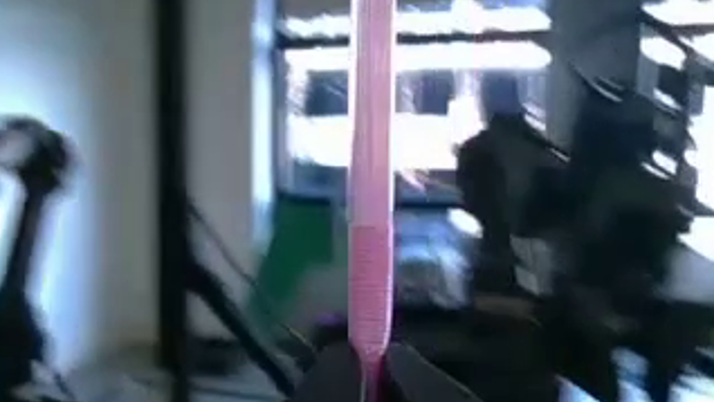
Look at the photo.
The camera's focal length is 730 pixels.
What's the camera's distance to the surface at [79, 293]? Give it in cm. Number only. 293.7
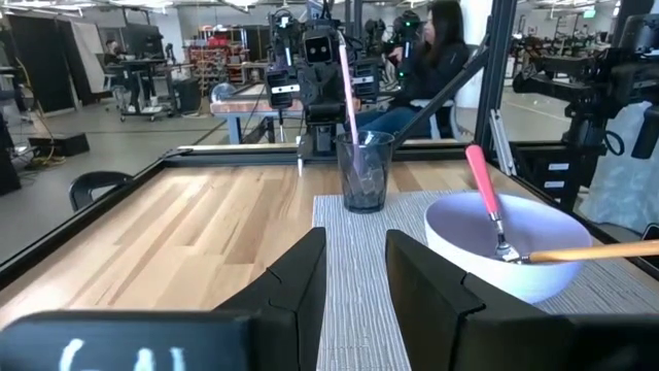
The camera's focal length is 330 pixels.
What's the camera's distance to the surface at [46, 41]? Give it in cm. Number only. 420.6
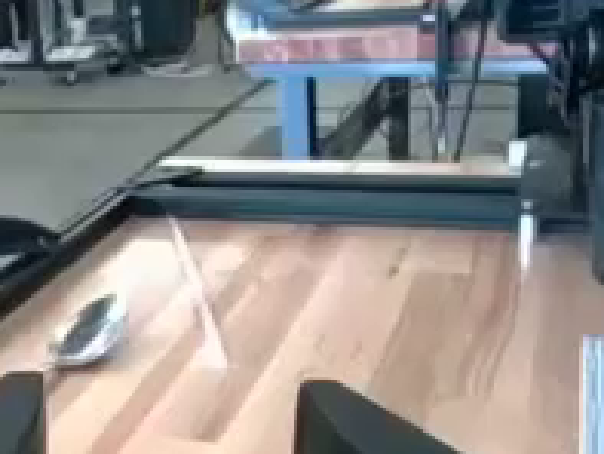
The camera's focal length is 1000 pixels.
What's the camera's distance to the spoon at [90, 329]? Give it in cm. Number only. 59.7
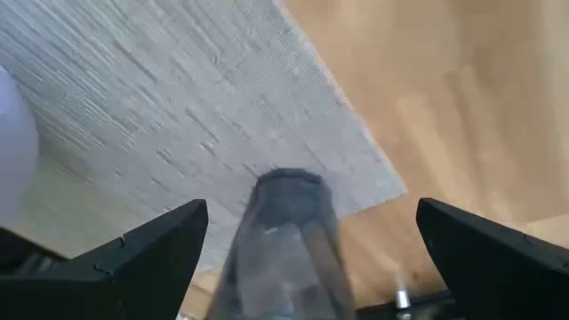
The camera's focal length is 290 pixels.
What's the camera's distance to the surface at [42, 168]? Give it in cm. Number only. 24.3
